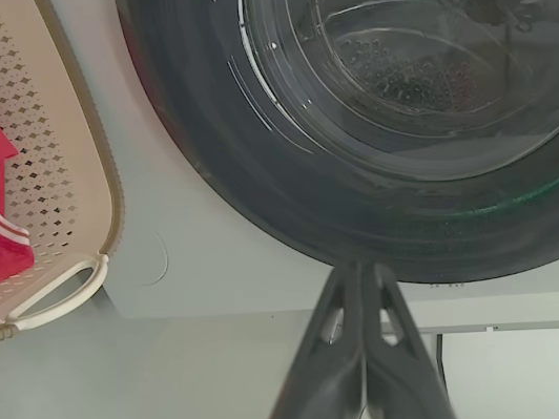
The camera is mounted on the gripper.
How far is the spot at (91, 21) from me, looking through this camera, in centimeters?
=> Around 46.2 cm.
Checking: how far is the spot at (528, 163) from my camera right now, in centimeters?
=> Around 41.1 cm.
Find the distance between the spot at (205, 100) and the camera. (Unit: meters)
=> Around 0.436 m.
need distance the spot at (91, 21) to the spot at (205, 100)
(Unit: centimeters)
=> Around 12.3 cm.
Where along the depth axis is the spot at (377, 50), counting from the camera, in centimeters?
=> Around 44.0 cm.
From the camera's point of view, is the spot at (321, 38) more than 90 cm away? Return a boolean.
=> False
